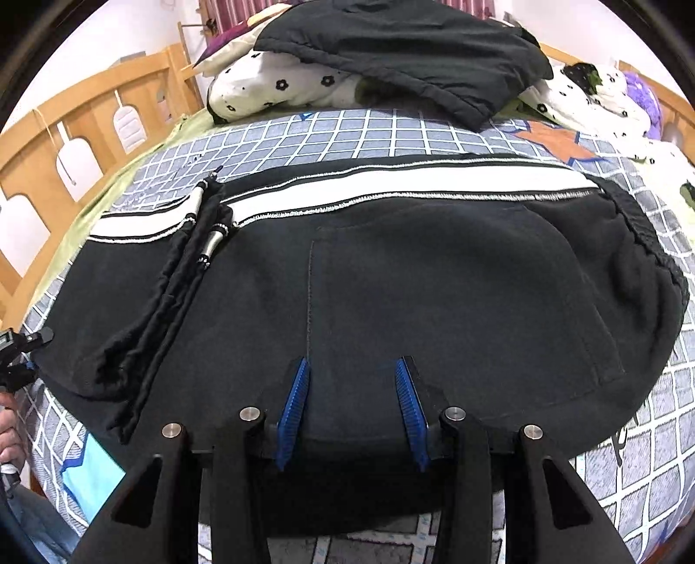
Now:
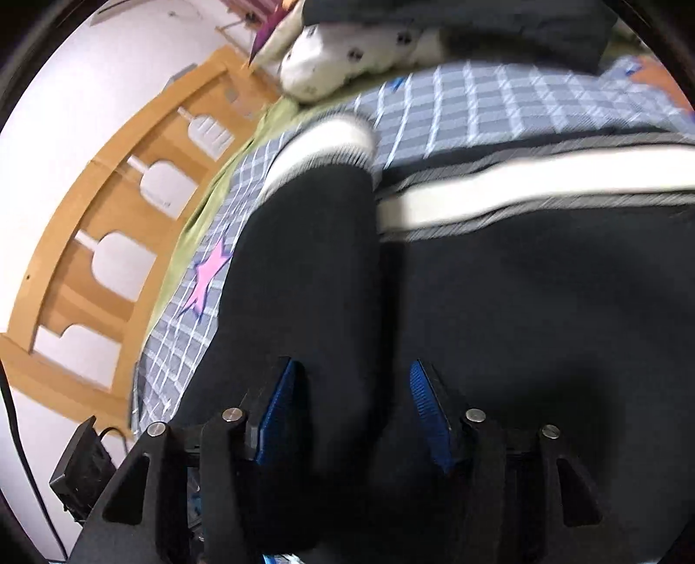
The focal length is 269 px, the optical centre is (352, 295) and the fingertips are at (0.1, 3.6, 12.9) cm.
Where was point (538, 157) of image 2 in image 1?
[400, 167]
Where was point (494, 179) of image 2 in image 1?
[363, 175]
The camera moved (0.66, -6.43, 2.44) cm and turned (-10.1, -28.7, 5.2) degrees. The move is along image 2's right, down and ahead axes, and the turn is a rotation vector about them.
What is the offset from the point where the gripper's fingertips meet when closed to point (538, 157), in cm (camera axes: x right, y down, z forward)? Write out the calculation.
Same point in image 1: (400, 167)
Lens distortion: too large to triangulate
Depth ≈ 11.0 cm
Right of the camera ≈ 10.6 cm
Down from the camera ≈ -7.8 cm
Offset = (right, down, depth) - fingertips = (10.6, -7.8, 11.0) - (0.1, 3.6, 12.9) = (10.5, -11.4, -1.9) cm
Would the fingertips close on that exact spot? no
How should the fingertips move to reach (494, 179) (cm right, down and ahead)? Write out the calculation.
Same point in image 1: (363, 175)
Lens distortion: significant, but it mostly cancels in the depth
Without the rotation = (363, 175) rotated by (10.1, 28.7, -5.2) degrees = (507, 77)
Disparity in y = 77 - 179 = -102 px
Pixels from centre = 77 - 295 = -218 px
Depth = (focal length · move down - pixels from centre · move ahead) / disparity = (269 · (-6.43) - (-218) · 2.44) / (-102) = (-1729.67 - (-531.92)) / (-102) = -1197.75 / (-102) = 11.7 cm
Right of the camera ≈ 7.4 cm
Down from the camera ≈ -6.0 cm
Offset = (right, down, depth) - fingertips = (7.4, -6.0, 11.7) - (0.1, 3.6, 12.9) = (7.3, -9.6, -1.2) cm
Would the fingertips close on that exact spot? no
